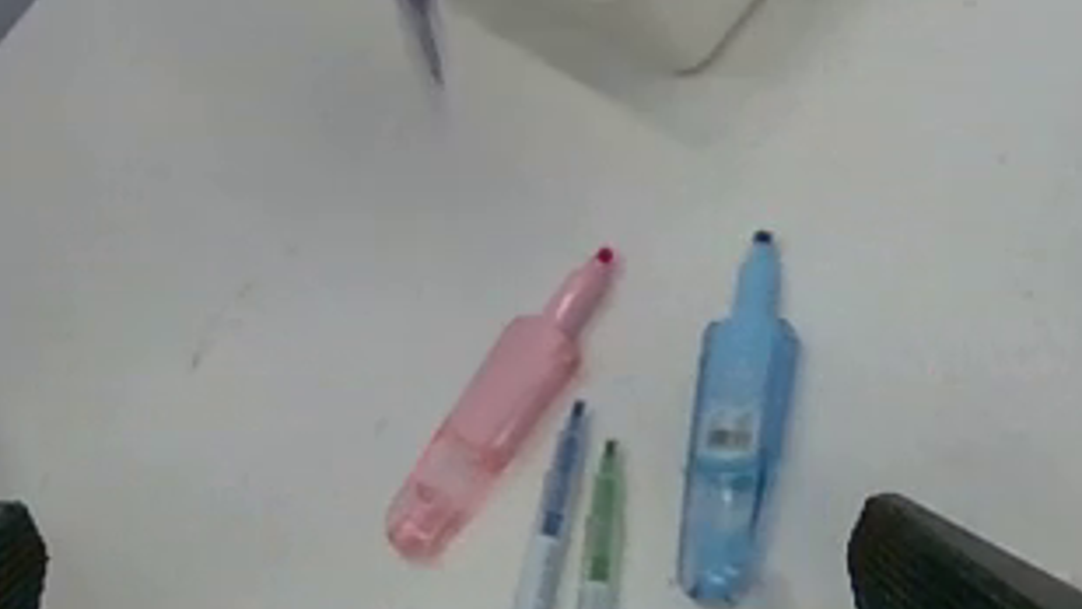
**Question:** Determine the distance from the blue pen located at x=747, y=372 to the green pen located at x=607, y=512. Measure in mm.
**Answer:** 58 mm

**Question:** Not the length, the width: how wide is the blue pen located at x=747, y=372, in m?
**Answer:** 0.026 m

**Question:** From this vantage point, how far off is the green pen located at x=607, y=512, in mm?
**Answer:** 406 mm

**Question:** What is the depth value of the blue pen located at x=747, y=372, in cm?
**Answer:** 39.2 cm

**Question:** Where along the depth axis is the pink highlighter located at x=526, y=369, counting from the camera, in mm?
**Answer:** 433 mm

